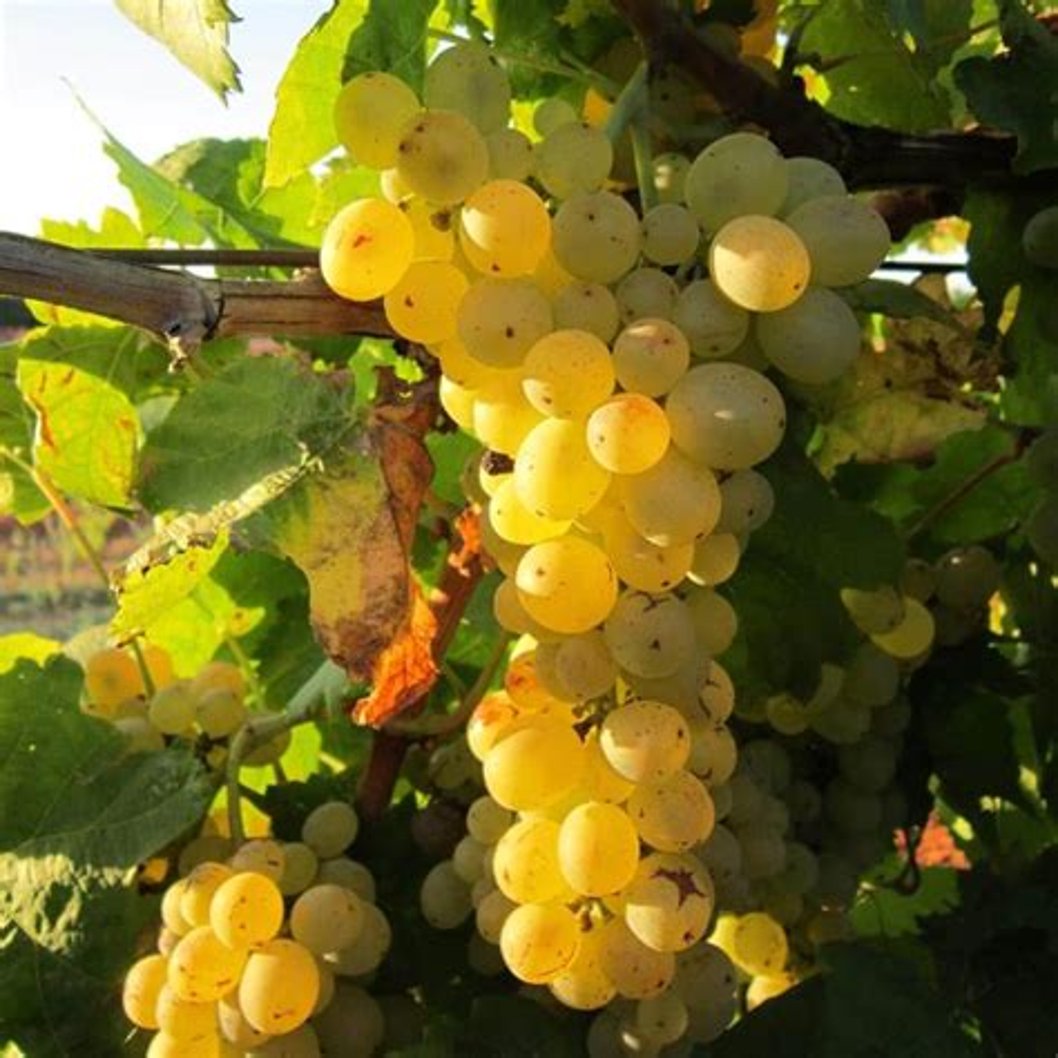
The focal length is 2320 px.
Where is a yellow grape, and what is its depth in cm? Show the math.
Location: (670, 902)
Edge pixels: (661, 949), (675, 853)
Apparent size = √((675 - 661)² + (949 - 853)²) = 97 px
True size ≈ 1.6 cm
Distance = focal length · true size / apparent size = 2320 · 1.6 / 97 = 38.3 cm
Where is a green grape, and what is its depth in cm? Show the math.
Location: (726, 416)
Edge pixels: (668, 400), (782, 431)
Apparent size = √((782 - 668)² + (431 - 400)²) = 118 px
True size ≈ 1.8 cm
Distance = focal length · true size / apparent size = 2320 · 1.8 / 118 = 35.4 cm
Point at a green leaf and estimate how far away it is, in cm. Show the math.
Location: (237, 434)
Edge pixels: (139, 487), (329, 387)
Apparent size = √((329 - 139)² + (487 - 387)²) = 215 px
True size ≈ 3.7 cm
Distance = focal length · true size / apparent size = 2320 · 3.7 / 215 = 39.9 cm
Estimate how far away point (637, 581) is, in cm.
37.0
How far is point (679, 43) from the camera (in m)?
0.411
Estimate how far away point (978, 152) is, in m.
0.446
